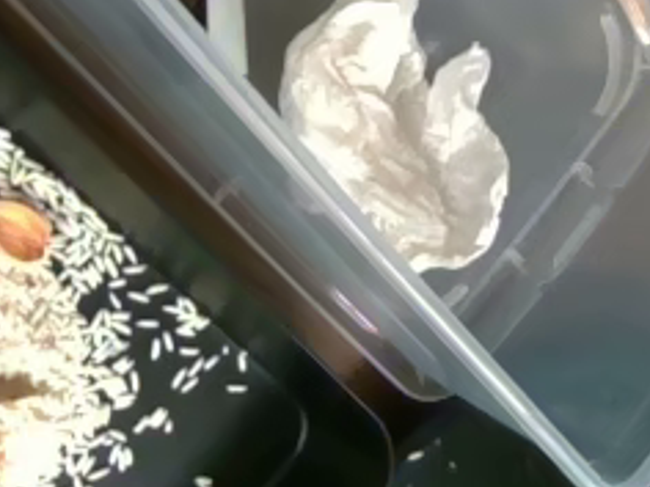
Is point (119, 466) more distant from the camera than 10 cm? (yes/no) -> yes
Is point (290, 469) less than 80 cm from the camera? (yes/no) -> yes
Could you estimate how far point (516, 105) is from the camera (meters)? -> approximately 0.331 m
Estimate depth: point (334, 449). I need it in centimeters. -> approximately 30.6 cm
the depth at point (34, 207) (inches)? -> approximately 9.9 in
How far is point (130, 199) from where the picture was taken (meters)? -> approximately 0.265 m
